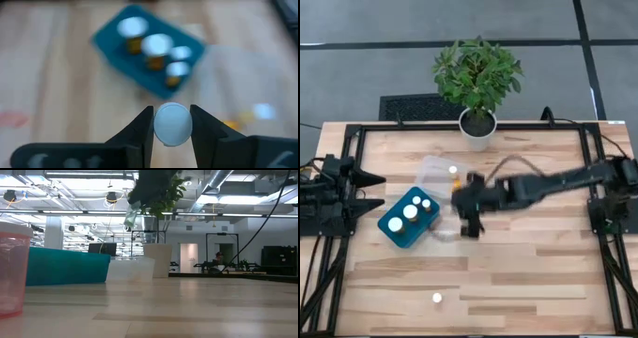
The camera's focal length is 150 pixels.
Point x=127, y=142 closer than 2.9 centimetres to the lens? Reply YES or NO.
NO
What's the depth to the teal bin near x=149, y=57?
roughly 29.2 centimetres
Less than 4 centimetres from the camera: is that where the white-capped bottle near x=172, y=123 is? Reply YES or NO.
NO
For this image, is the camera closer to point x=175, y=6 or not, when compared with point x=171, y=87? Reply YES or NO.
NO
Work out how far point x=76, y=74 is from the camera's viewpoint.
roughly 31.4 centimetres
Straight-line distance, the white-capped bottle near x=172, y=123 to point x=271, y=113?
roughly 31.9 centimetres
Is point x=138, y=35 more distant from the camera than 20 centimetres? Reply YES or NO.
YES
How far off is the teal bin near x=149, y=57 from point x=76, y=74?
roughly 15.8 centimetres
